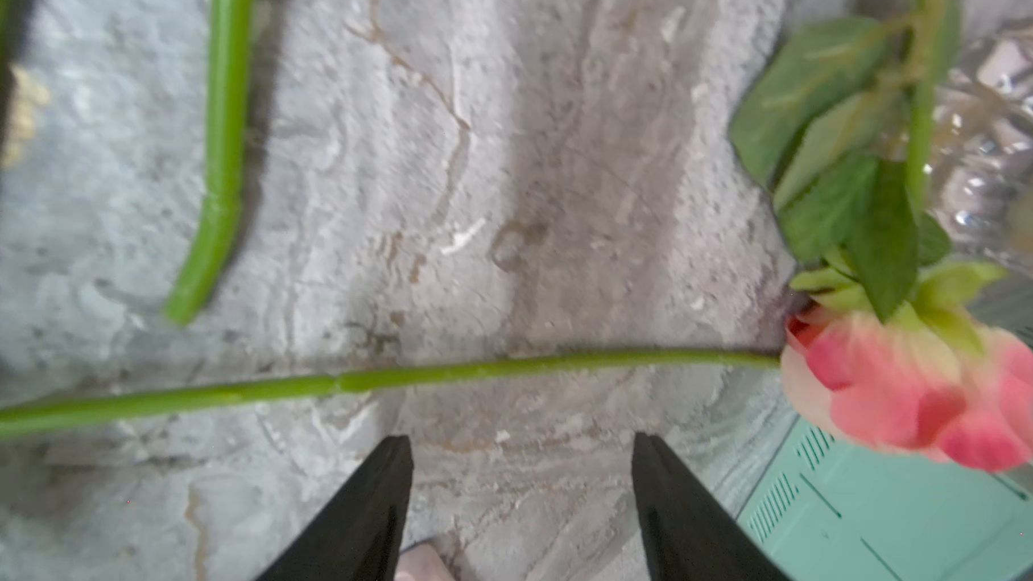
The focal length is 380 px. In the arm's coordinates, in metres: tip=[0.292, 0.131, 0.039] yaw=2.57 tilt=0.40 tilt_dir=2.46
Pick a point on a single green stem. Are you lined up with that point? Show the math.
Single green stem: at (414, 376)
Spot straight below the gripper: (490, 364)
Gap right in the picture ≈ -0.022 m
Gap up in the picture ≈ 0.003 m
Picture right, in the arm's axes = (cos(yaw), sin(yaw)) = (cos(2.57), sin(2.57)) = (-0.841, 0.541)
Picture up, in the arm's axes = (-sin(yaw), cos(yaw)) = (-0.541, -0.841)
Move = gap right × picture right + gap up × picture up = -0.022 × (-0.841, 0.541) + 0.003 × (-0.541, -0.841) = (0.017, -0.014) m
Target = tip + move = (0.292, 0.131) + (0.017, -0.014) = (0.309, 0.117) m
Distance to move = √(0.017² + (-0.014)²) = 0.022 m
Lined up (within 0.02 m)? 0.022 ≥ 0.02, so no
